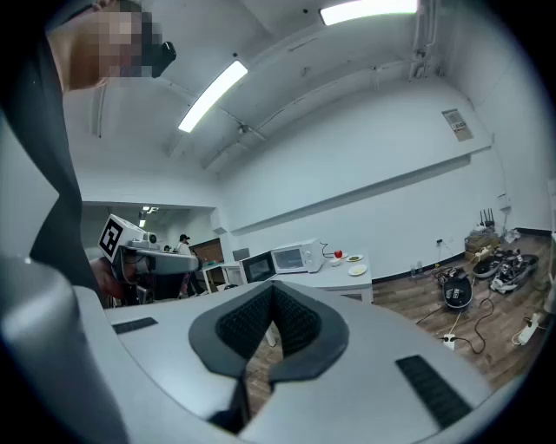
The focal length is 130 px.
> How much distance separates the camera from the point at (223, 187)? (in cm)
327.3 cm
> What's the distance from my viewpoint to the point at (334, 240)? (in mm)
2024 mm
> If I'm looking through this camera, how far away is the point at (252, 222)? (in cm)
277.4 cm
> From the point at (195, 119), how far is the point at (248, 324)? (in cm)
222.0 cm
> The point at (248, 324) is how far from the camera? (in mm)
74 mm
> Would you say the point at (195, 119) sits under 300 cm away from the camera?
Yes
